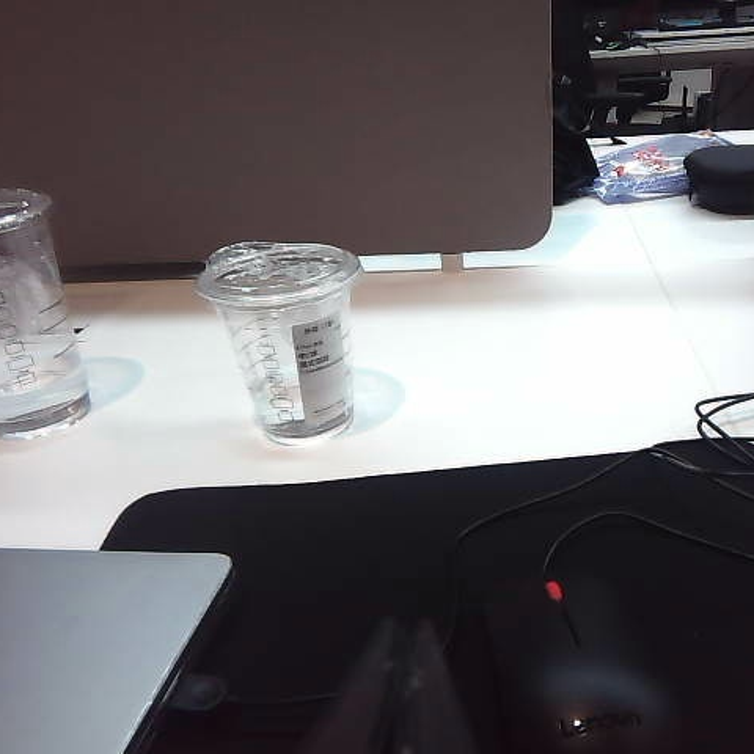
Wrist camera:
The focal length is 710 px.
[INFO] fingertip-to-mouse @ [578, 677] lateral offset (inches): right: 1.6
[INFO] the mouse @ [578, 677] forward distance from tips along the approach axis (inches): 3.7
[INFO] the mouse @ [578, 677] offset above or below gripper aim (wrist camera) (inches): down: 5.3
